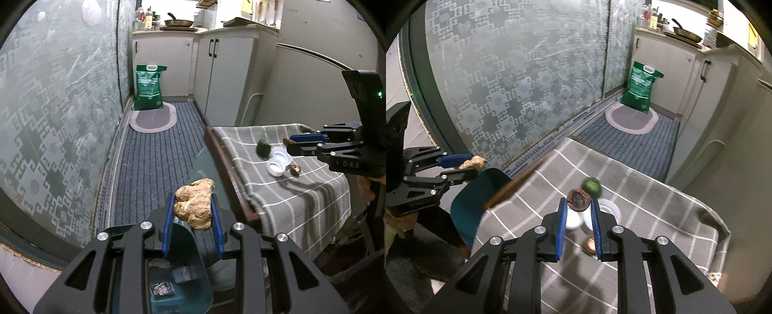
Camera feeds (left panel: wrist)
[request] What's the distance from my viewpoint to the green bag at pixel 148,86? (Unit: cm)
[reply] 112.5 cm.
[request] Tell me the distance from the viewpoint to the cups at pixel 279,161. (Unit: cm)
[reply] 21.4 cm.
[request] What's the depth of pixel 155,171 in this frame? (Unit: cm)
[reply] 74.7 cm.
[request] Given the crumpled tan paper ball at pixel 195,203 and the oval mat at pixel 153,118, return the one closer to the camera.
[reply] The crumpled tan paper ball.
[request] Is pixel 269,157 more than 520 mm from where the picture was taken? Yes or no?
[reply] No.
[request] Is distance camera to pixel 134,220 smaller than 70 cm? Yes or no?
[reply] Yes.
